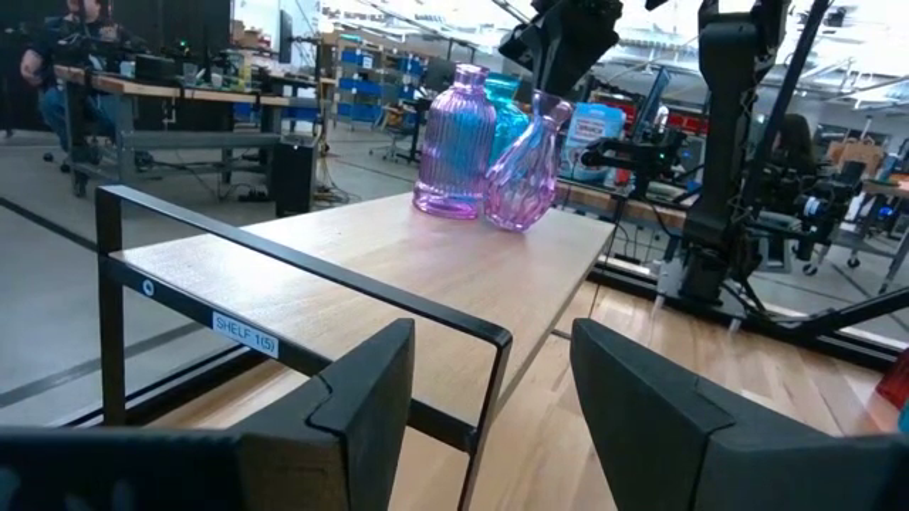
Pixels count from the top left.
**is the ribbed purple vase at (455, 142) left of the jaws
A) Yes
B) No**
A)

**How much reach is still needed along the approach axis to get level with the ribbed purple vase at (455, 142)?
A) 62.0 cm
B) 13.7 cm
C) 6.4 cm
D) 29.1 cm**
D)

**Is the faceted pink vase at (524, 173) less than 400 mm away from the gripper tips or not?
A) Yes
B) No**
A)

